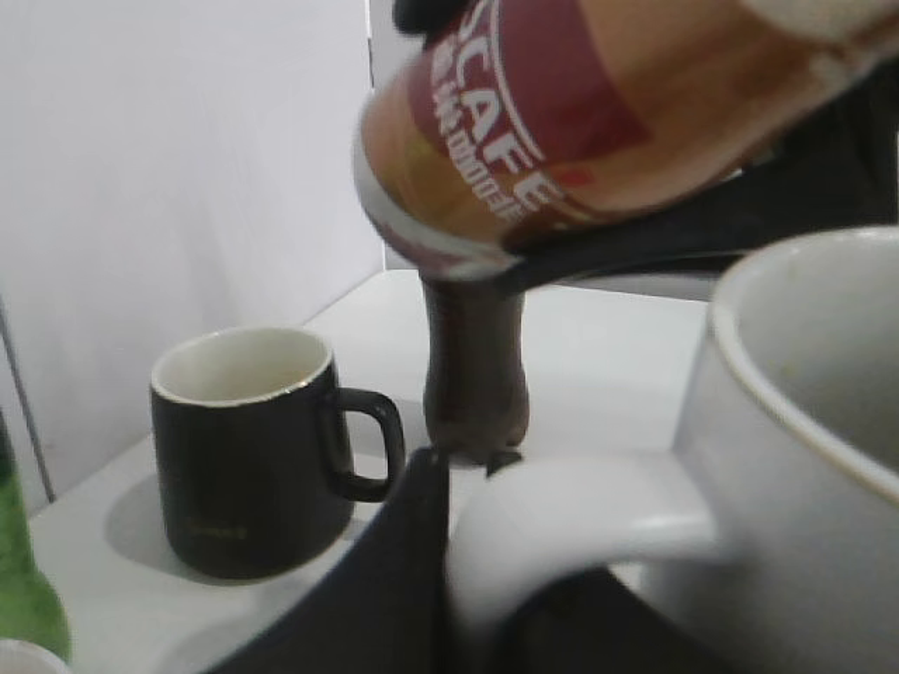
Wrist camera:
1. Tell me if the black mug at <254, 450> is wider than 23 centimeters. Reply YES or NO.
NO
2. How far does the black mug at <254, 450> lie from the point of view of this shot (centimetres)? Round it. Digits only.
29
